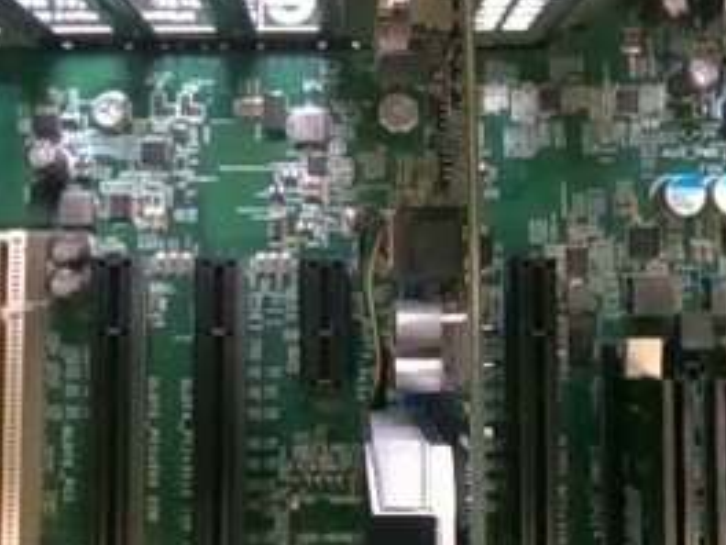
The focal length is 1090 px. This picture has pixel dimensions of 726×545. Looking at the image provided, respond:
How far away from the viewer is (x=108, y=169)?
0.719ft

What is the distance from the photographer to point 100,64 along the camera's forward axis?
219mm

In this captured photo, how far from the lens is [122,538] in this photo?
21.8cm

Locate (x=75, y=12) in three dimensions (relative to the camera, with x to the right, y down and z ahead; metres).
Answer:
(-0.054, -0.049, 0.197)

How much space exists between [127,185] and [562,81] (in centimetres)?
9.1

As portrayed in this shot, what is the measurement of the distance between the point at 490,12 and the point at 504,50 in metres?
0.030

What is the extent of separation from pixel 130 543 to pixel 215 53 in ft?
0.327

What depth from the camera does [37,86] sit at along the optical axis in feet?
0.718

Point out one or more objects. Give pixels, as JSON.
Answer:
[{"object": "gpu", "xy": [419, 408]}]

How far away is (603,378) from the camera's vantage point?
220 mm

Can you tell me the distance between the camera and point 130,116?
0.219 meters

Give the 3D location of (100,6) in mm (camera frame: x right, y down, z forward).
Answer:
(-47, -48, 190)

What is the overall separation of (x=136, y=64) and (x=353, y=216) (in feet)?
0.179

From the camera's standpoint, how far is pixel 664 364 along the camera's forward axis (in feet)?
0.671

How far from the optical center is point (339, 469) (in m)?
0.220
